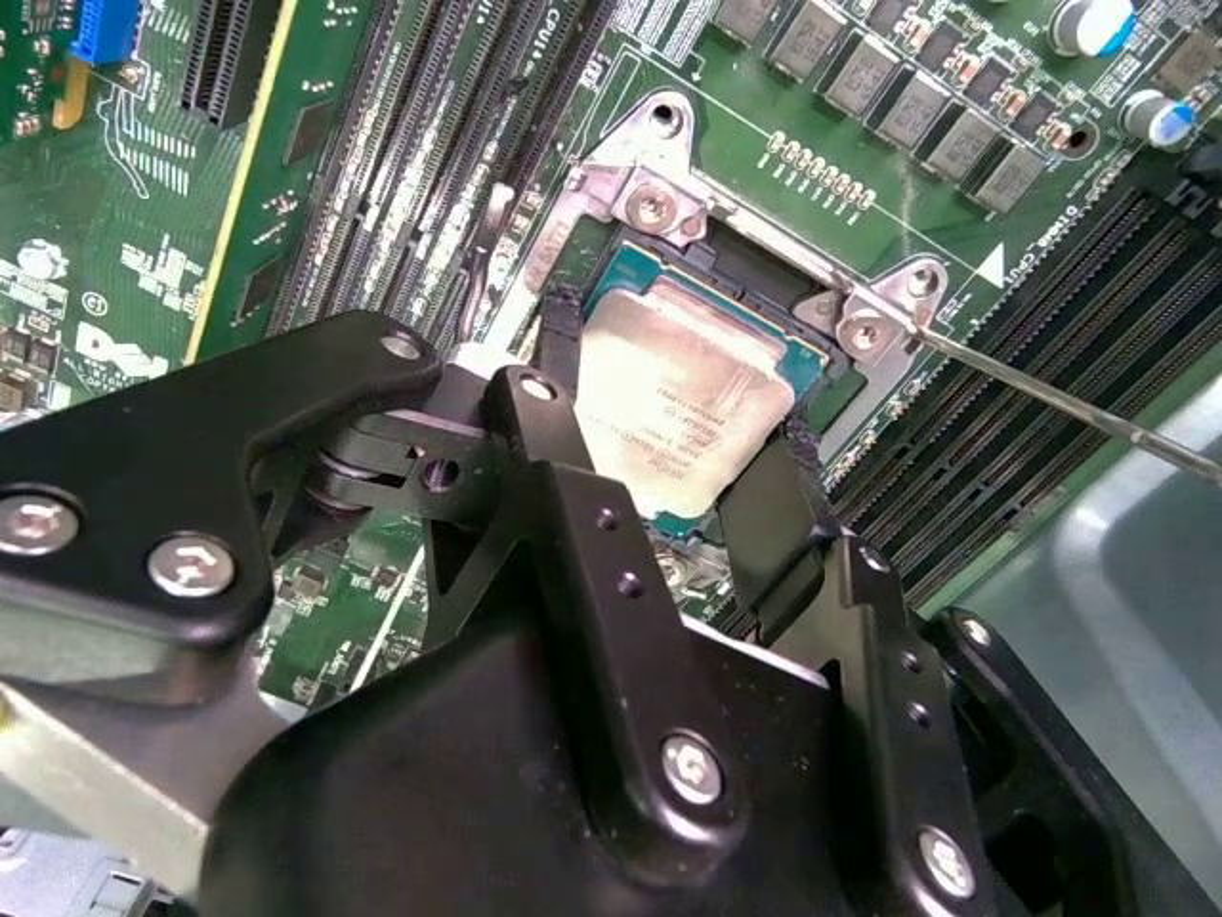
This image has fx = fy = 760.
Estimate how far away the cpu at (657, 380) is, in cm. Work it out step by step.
Actual span ≈ 4.3 cm
Edge pixels: (583, 327), (759, 452)
Span in pixels = √((759 - 583)² + (452 - 327)²) = 216 px
Depth = focal length × actual span / span in pixels = 760 × 4.3 / 216 = 15.1 cm
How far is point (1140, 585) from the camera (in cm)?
14.8
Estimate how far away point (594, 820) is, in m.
0.061
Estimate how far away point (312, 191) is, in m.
0.133
